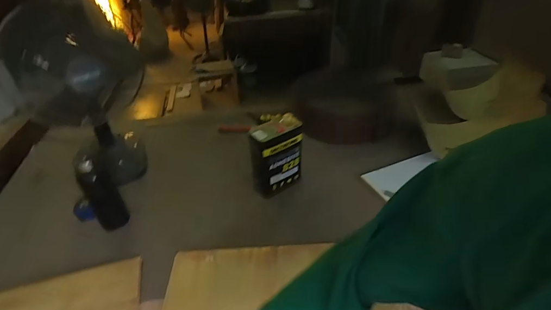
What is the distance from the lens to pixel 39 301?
0.794 metres

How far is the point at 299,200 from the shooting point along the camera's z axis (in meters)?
1.070

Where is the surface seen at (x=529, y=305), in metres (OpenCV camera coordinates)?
(0.141, 0.083, 0.173)

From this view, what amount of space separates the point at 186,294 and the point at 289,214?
1.284 feet

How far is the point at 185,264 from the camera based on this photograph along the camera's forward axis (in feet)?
2.894

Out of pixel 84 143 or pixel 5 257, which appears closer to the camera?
pixel 5 257

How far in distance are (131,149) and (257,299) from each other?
0.775 metres

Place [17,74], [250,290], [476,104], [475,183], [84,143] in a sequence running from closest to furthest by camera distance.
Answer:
[475,183] < [250,290] < [17,74] < [84,143] < [476,104]

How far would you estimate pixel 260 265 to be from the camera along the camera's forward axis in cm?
89.7

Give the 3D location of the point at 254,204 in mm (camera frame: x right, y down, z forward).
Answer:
(-68, 161, 1023)

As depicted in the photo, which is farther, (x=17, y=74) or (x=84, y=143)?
(x=84, y=143)

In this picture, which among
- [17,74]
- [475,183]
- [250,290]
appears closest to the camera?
[475,183]

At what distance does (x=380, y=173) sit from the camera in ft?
3.774

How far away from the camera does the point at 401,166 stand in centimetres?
115.8

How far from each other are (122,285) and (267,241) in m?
0.436

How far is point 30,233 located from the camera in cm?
93.6

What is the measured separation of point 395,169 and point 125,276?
3.090 feet

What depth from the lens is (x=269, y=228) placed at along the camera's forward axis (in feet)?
3.376

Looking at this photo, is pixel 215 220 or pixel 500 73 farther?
pixel 500 73

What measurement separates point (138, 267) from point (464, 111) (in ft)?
4.853

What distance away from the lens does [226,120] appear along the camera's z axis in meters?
1.476

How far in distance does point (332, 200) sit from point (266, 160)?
283 mm

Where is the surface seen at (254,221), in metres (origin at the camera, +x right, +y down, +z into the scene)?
(-0.068, 0.217, 1.019)
